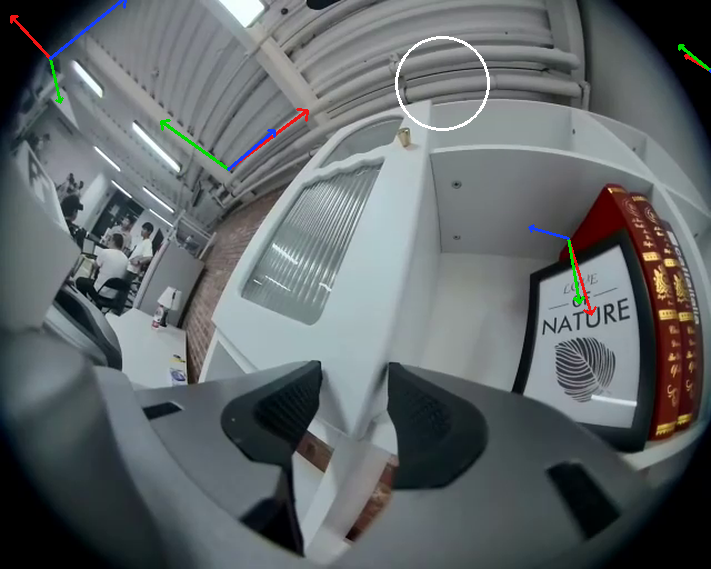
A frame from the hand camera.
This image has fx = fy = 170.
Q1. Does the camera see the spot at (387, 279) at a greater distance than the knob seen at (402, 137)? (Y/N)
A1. N

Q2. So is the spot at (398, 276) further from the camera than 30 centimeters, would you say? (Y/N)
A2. N

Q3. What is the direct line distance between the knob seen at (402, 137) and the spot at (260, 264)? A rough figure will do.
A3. approx. 28 centimeters

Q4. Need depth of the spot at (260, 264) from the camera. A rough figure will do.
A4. approx. 25 centimeters

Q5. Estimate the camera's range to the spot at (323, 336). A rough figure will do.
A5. approx. 12 centimeters

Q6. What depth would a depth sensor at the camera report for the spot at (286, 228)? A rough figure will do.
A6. approx. 26 centimeters

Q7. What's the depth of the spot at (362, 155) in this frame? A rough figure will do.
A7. approx. 24 centimeters

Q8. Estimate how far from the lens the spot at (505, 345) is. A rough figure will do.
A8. approx. 22 centimeters

